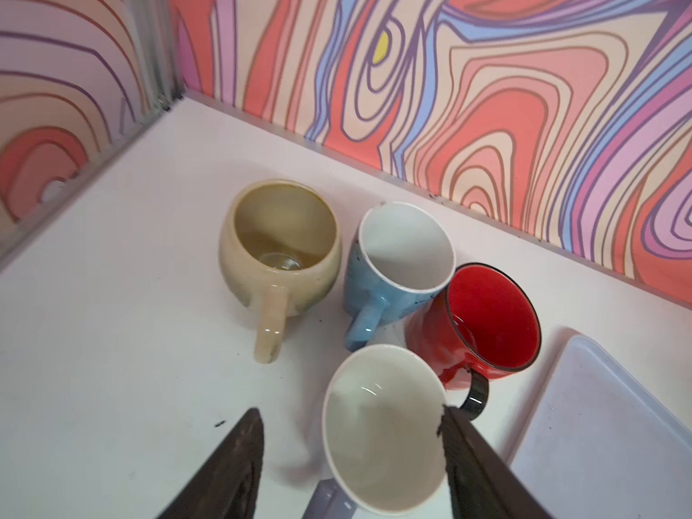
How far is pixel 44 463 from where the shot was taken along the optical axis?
0.204 m

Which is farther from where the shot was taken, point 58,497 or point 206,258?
point 206,258

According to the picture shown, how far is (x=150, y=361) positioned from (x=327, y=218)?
0.576ft

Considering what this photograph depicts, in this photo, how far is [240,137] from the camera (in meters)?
0.396

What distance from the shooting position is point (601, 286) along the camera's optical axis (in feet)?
1.442

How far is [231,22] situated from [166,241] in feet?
0.863

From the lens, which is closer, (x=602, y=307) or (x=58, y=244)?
(x=58, y=244)

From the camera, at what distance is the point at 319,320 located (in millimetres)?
300

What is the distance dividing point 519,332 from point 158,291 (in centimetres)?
32.0

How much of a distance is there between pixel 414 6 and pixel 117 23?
33.0 cm

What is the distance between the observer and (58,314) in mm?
247

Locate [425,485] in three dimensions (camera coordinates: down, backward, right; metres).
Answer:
(0.124, -0.182, 0.047)

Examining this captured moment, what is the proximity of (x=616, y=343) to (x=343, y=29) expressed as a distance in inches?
19.55

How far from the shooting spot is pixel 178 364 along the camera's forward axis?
0.822 feet

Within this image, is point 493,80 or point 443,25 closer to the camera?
point 443,25

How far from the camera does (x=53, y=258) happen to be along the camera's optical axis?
266 mm

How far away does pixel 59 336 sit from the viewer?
0.240 m

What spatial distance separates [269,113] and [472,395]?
0.417 meters

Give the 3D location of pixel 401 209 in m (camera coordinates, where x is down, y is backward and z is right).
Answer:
(-0.040, -0.260, 0.048)

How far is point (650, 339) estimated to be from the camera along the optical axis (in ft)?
1.345

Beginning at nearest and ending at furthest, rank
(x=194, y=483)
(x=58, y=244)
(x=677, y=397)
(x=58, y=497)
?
(x=194, y=483), (x=58, y=497), (x=58, y=244), (x=677, y=397)

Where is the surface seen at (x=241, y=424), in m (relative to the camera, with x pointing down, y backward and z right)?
(0.042, -0.085, -0.028)

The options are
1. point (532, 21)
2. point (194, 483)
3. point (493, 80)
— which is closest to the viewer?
point (194, 483)
